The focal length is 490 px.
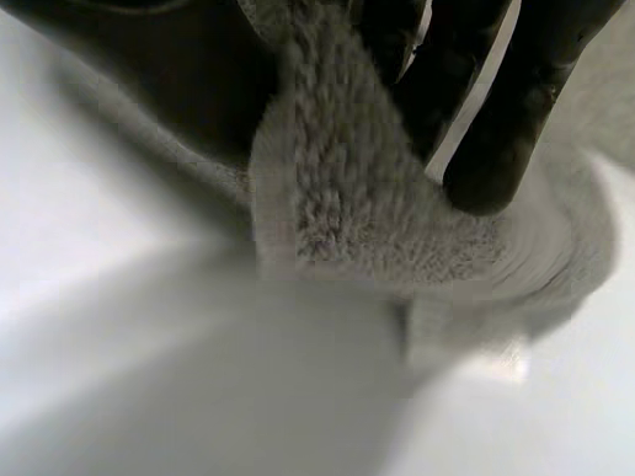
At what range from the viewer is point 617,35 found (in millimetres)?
529

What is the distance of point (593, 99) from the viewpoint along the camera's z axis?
561mm

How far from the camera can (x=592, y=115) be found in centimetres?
56.7

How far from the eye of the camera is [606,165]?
0.547m

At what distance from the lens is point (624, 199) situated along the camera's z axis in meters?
0.476

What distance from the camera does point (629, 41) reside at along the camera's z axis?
524 mm
